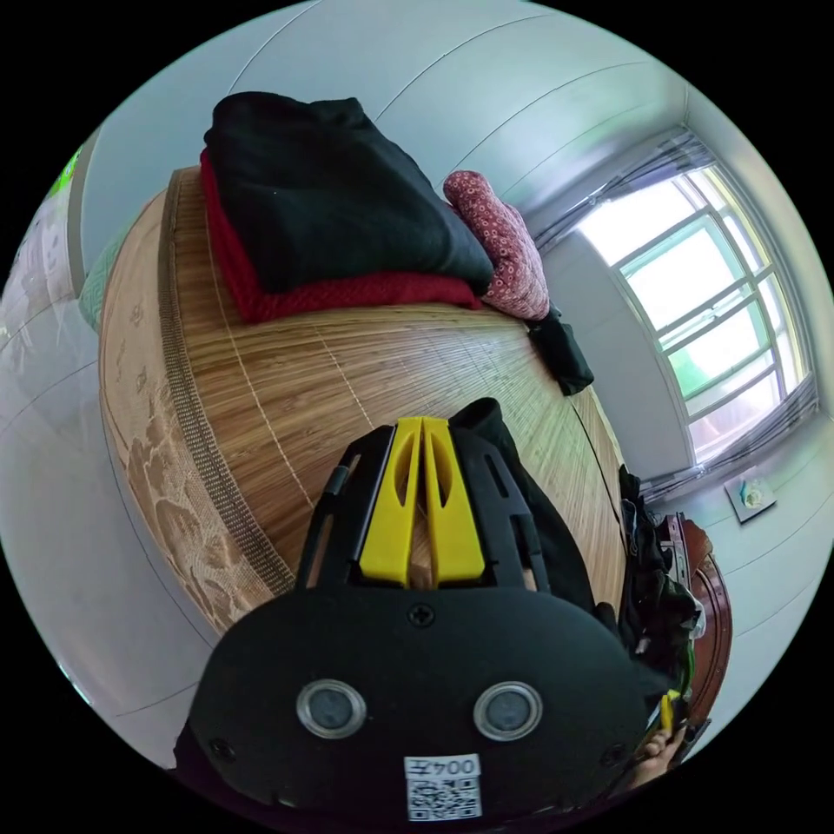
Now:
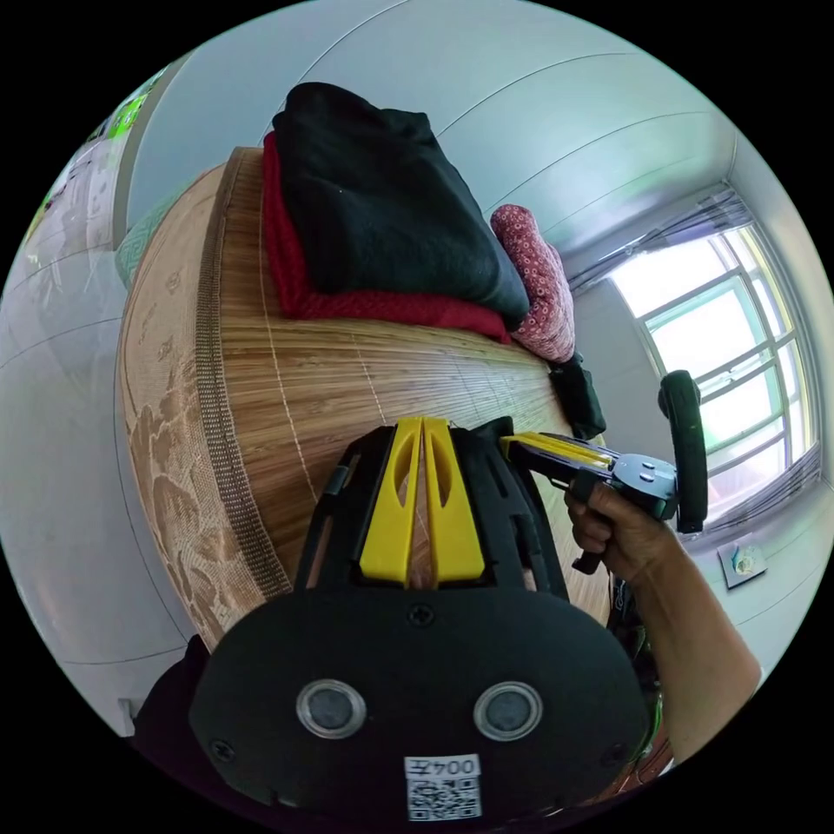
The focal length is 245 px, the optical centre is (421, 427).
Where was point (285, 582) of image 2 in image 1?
[289, 577]
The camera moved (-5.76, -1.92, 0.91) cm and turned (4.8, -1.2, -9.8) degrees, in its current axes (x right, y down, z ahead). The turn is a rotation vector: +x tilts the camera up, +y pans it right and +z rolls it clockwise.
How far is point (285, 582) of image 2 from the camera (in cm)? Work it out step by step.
Same point in image 1: (289, 577)
Lens distortion: too large to triangulate
Estimated depth ≈ 44.4 cm
